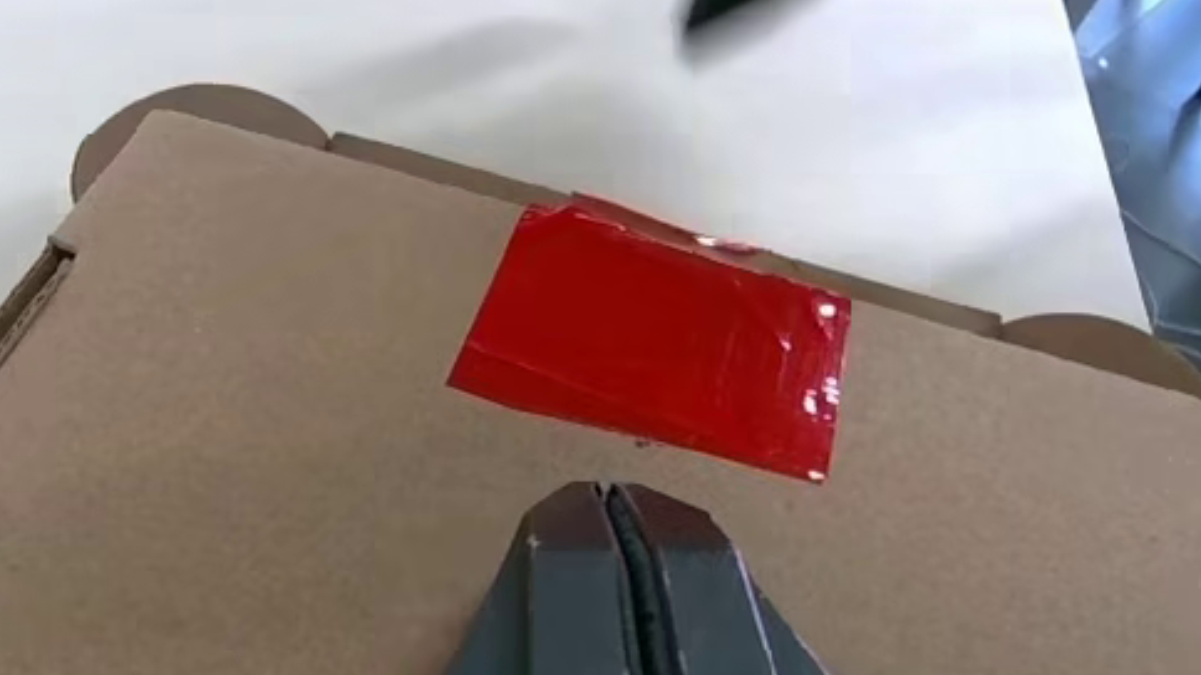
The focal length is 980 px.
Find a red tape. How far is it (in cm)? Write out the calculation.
Pixel: (651, 336)
Endpoints: (490, 288), (842, 376)
Span in the image = sqrt((842 - 490)^2 + (376 - 288)^2) = 363 px
Physical span: about 4.5 cm
Depth = focal length * physical span / span in the image = 980 * 4.5 / 363 = 12.1 cm
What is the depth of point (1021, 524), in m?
0.112
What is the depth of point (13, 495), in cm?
10.0
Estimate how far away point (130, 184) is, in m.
0.127
